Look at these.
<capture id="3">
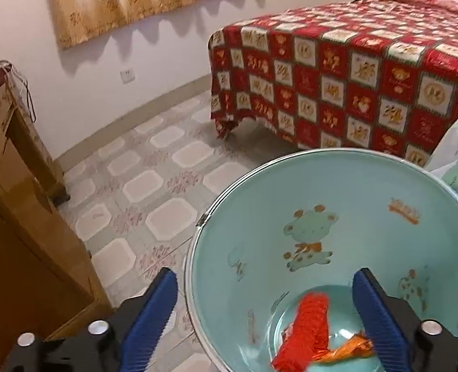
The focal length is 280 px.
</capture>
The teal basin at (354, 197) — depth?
10.3 inches.
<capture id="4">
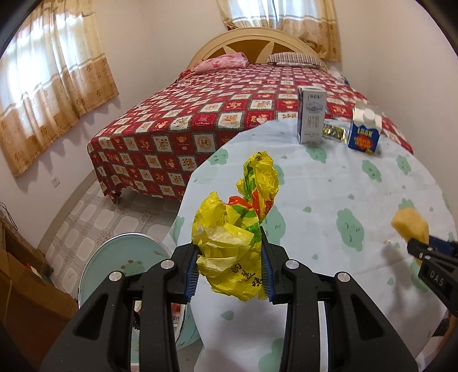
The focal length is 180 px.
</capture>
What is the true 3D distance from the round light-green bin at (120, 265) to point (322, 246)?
14.3 inches.
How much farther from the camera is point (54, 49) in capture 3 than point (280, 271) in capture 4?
46.0 inches.
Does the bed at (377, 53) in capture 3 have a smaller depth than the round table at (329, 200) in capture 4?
No.
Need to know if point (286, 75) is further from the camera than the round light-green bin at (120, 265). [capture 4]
Yes.
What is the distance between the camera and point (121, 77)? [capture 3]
63.5 inches.
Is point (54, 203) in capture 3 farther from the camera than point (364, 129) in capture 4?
Yes.
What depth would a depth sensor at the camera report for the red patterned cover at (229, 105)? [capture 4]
24.0 inches.
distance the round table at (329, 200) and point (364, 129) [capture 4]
8.1 inches.
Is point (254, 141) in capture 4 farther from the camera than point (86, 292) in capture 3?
No.
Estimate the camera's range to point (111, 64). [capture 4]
55.6 inches.
